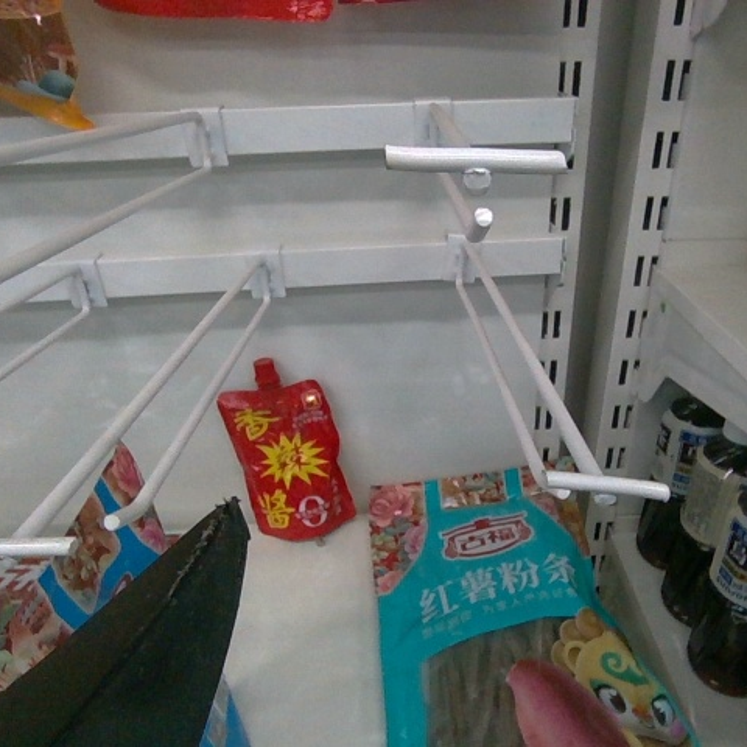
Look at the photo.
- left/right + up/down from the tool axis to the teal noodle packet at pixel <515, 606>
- Needs 4.5 cm to the right and 29.4 cm down to point at the teal noodle packet at pixel <515, 606>.
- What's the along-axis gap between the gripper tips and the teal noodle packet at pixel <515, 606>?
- The teal noodle packet at pixel <515, 606>: 23.6 cm.
